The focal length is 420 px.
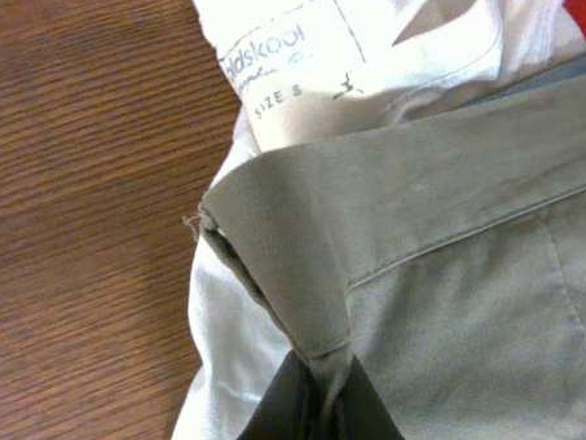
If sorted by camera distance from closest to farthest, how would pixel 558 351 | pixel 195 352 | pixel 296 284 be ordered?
pixel 296 284 < pixel 558 351 < pixel 195 352

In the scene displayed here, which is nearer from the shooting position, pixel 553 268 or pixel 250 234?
pixel 250 234

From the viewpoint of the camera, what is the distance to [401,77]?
0.12 metres

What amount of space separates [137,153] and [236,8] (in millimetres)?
64

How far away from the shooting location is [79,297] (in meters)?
0.15

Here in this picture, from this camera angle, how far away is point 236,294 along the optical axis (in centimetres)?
12.9

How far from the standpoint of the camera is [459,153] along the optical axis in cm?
12.6

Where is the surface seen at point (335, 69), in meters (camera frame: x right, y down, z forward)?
(0.013, -0.044, 0.121)

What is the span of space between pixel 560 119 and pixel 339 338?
0.10 metres

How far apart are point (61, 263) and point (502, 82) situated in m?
0.16

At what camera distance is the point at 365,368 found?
0.12 metres

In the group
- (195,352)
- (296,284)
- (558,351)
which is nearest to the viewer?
(296,284)

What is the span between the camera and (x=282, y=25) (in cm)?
11.9

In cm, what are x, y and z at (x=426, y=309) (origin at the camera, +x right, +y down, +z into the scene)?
(4.0, 2.7, 12.3)

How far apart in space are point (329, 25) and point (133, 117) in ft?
0.26

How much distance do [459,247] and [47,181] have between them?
0.464 feet

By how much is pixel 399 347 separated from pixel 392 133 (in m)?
0.06

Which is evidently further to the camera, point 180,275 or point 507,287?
point 180,275

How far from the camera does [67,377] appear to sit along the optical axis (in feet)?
0.49

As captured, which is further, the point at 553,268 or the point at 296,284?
the point at 553,268

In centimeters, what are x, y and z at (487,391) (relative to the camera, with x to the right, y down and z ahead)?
(5.8, 5.1, 12.1)

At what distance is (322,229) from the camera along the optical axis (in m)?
0.12

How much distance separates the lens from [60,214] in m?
0.15
